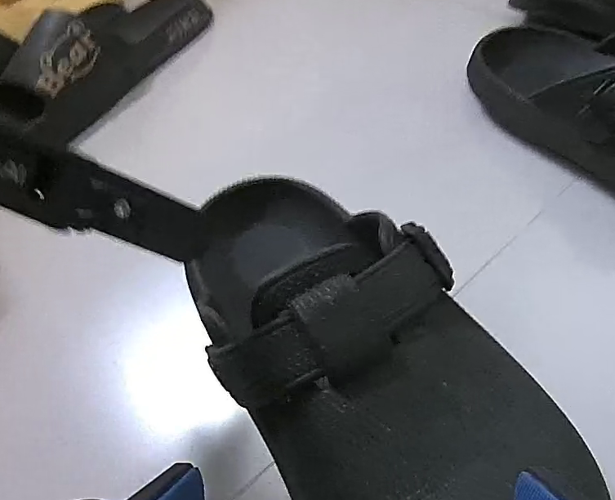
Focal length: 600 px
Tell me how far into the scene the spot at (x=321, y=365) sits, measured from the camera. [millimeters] 209 millimeters
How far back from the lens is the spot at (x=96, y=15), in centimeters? 64.3 centimeters
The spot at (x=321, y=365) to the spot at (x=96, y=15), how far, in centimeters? 59.3 centimeters
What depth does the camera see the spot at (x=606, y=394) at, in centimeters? 26.2 centimeters
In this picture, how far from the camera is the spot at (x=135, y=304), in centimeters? 37.0 centimeters
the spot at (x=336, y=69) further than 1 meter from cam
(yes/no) no
